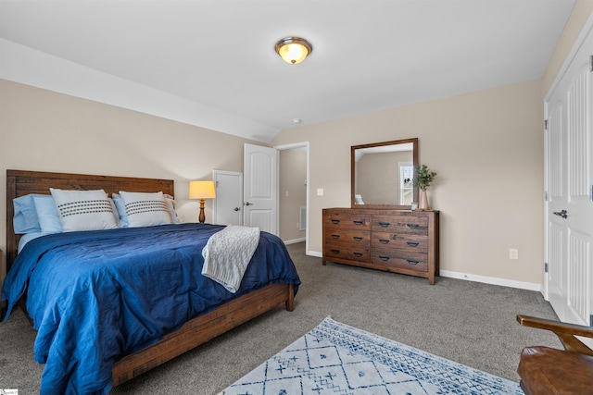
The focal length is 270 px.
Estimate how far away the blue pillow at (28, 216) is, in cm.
252.0
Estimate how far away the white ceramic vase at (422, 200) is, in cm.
352.9
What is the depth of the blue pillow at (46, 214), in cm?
249.2
